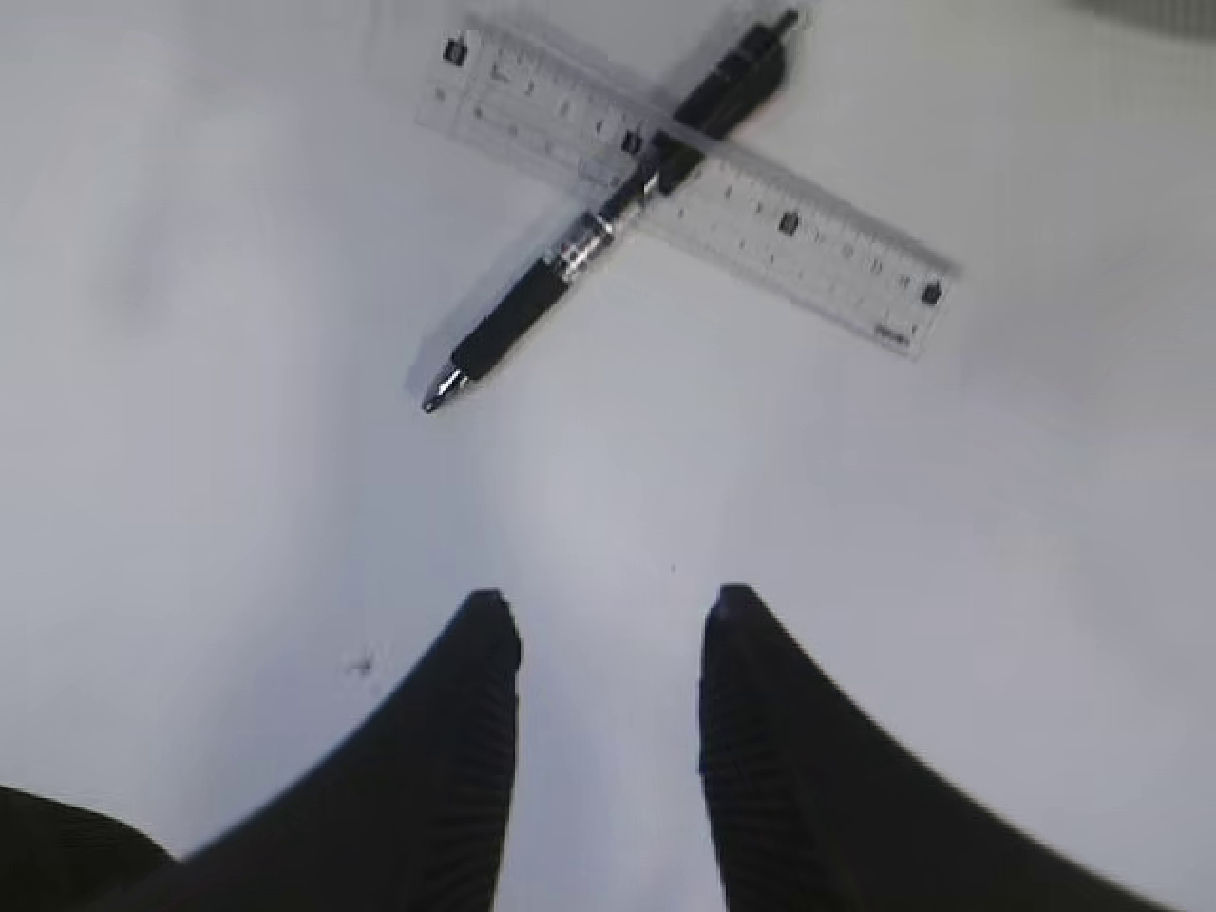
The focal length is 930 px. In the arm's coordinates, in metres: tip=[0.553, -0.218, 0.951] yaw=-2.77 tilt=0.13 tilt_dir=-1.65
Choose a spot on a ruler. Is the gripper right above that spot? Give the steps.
Ruler: at (798, 228)
Going straight down, the gripper lands at: (560, 344)
Offset right in the image ≈ 0.067 m
Offset up in the image ≈ 0.033 m
Image right, in the arm's axes = (cos(yaw), sin(yaw)) = (cos(-2.77), sin(-2.77)) = (-0.932, -0.363)
Image up, in the arm's axes = (-sin(yaw), cos(yaw)) = (0.363, -0.932)
Move = offset right · image right + offset up · image up = 0.067 · (-0.932, -0.363) + 0.033 · (0.363, -0.932) = (-0.050, -0.055) m
Goal = tip + move = (0.553, -0.218) + (-0.050, -0.055) = (0.503, -0.273) m
Distance to move = √((-0.050)² + (-0.055)²) = 0.074 m
Lined up (within 0.02 m)? 0.074 ≥ 0.02, so no
